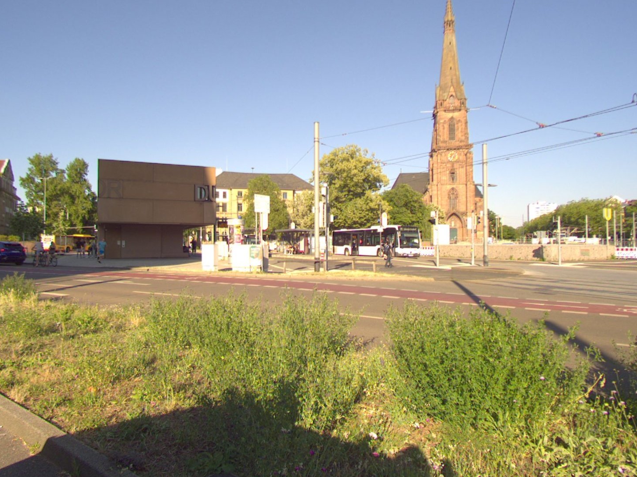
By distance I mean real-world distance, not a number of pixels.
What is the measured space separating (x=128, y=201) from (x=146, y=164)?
314cm

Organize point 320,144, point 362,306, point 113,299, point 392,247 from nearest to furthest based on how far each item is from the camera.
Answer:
point 362,306 < point 113,299 < point 320,144 < point 392,247

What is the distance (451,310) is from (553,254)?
1230 inches

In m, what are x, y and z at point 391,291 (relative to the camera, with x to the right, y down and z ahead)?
(2.20, 1.56, 13.55)

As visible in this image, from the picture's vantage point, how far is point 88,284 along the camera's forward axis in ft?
52.6

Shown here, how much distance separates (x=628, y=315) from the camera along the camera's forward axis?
9520mm

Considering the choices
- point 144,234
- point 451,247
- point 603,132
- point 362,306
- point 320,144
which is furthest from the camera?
point 451,247

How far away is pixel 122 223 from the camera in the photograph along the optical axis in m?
32.7

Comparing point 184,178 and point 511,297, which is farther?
point 184,178

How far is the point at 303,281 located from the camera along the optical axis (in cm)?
1643

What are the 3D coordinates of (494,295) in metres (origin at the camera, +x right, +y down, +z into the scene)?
(5.04, 1.58, 13.04)

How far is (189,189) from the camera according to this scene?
35.0m

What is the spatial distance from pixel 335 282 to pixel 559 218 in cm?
2418

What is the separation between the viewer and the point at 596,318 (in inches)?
361

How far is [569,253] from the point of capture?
3787cm

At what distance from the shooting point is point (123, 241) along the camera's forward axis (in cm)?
3586

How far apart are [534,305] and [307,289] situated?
20.5 ft

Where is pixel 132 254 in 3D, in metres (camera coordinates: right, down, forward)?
(-15.82, 1.30, 36.15)

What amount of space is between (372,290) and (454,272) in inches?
468

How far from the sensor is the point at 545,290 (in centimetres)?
1482

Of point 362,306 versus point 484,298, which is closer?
point 362,306

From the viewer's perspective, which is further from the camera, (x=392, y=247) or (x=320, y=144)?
(x=392, y=247)

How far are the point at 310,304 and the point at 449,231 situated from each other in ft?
161
